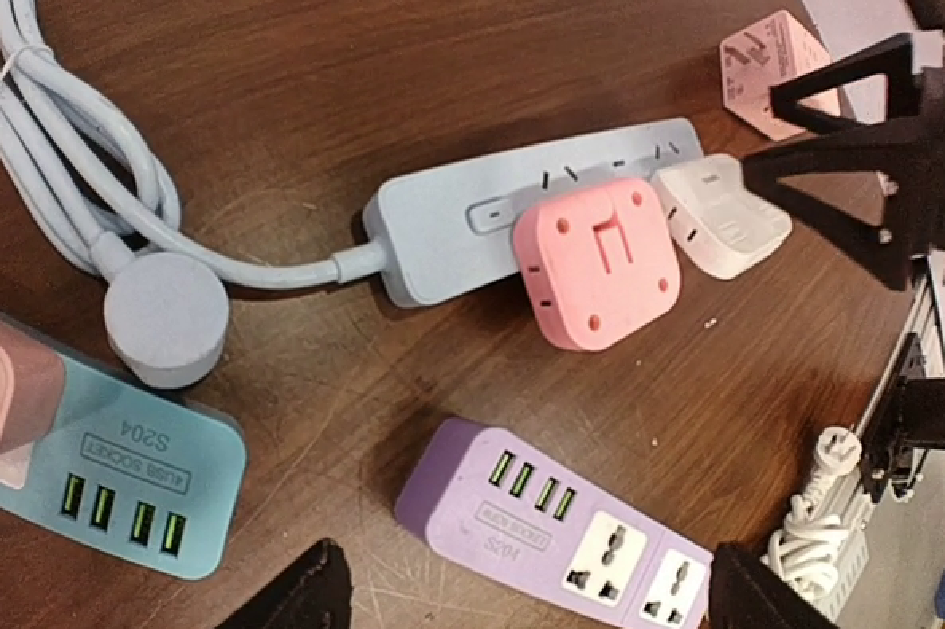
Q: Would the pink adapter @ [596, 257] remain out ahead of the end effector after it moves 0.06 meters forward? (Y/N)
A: Y.
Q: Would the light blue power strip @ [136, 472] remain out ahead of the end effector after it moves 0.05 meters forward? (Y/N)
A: N.
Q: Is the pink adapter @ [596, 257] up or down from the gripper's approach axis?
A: The gripper should go up.
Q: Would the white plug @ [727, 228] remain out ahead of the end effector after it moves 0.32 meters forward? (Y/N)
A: N.
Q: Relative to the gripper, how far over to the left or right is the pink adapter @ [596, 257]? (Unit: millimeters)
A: 24 millimeters to the right.
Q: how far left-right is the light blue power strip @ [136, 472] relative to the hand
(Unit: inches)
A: Estimate: 4.2 inches to the left.
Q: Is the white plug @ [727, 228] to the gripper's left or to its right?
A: Right, I think.
